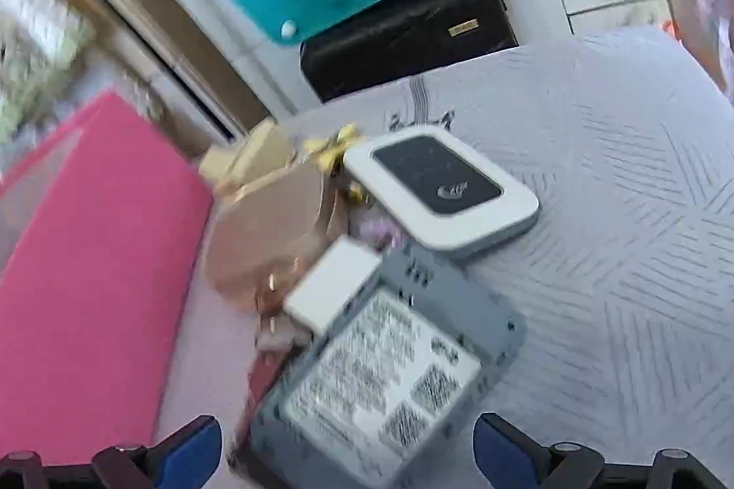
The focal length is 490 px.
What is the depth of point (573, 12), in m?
0.798
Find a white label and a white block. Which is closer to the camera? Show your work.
White label: pixel (385, 371), depth ≈ 16.8 cm
White block: pixel (332, 286), depth ≈ 20.1 cm
Comparison: 16.8 < 20.1
Closer to the camera: white label
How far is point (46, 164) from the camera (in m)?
0.311
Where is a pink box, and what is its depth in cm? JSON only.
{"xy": [70, 279], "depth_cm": 21.1}
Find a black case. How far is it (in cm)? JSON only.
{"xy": [411, 30], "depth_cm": 68.0}
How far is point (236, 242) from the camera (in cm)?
24.0
